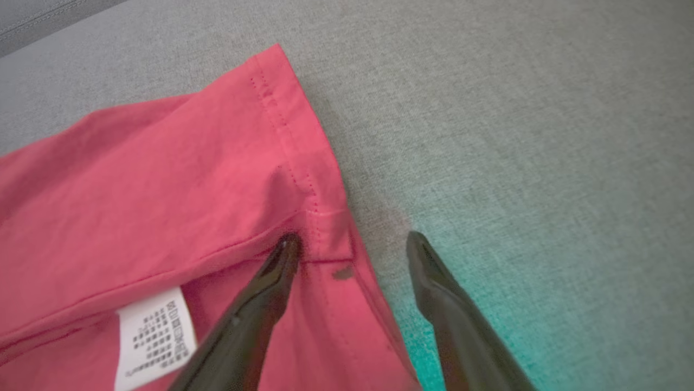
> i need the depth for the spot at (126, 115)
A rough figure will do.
14 cm
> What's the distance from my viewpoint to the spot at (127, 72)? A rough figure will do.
17 cm
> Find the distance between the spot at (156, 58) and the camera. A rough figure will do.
17 cm
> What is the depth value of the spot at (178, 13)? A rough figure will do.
19 cm
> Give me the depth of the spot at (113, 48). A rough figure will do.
19 cm
